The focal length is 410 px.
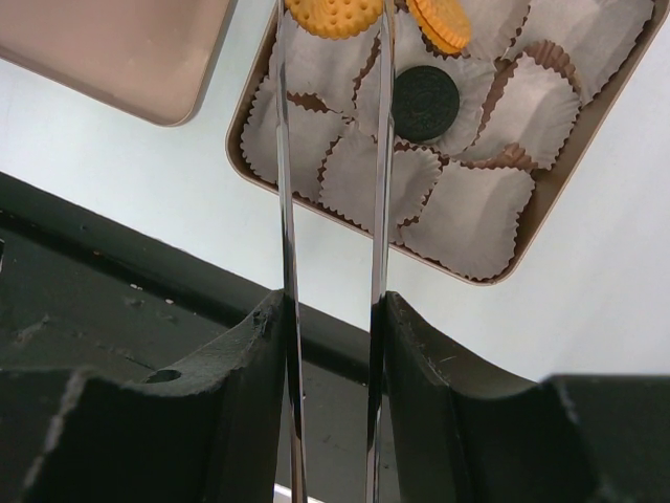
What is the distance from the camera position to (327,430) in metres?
0.335

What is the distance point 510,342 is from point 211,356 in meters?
0.276

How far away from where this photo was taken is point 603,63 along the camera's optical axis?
0.774 feet

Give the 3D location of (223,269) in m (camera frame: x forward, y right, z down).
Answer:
(0.311, -0.088, 0.012)

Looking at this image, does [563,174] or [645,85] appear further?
[645,85]

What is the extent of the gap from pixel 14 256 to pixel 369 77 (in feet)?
0.984

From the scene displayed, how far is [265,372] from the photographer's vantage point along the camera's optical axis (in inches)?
3.73

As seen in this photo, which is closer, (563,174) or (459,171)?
(563,174)

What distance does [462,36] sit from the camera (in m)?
0.232

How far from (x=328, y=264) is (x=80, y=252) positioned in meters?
0.196

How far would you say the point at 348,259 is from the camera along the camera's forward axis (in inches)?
11.88

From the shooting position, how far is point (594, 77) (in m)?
0.238

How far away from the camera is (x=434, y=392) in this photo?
0.066 meters

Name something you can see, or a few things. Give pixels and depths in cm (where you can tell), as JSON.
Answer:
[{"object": "orange cookie", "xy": [333, 13]}, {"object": "black cookie", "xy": [424, 104], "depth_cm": 25.6}]

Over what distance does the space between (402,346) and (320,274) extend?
0.691ft

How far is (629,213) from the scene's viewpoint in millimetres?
280

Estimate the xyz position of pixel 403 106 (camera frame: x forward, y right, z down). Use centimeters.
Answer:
(25.7, 4.0, -9.3)

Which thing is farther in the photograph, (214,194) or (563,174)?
(214,194)
